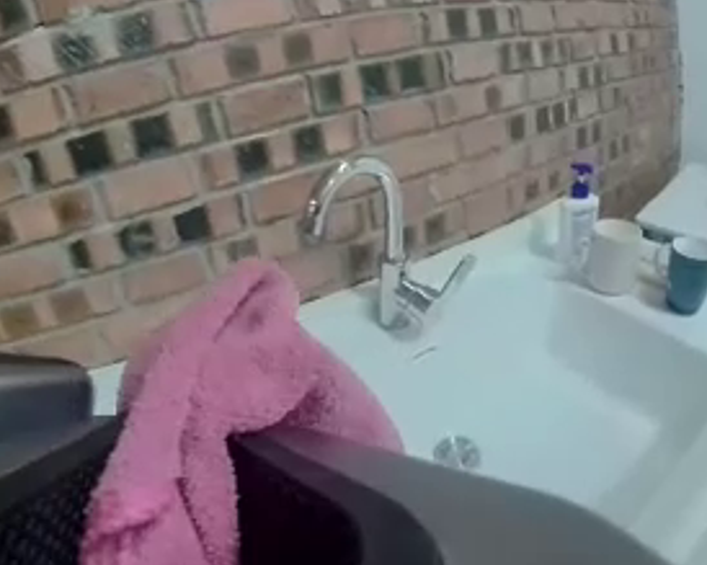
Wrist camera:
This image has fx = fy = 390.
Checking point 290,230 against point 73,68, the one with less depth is point 73,68.
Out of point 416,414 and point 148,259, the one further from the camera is point 416,414.
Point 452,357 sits 57.4 centimeters from the camera.
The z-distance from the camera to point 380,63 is 51.3 centimeters.
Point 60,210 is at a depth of 34.8 centimeters.
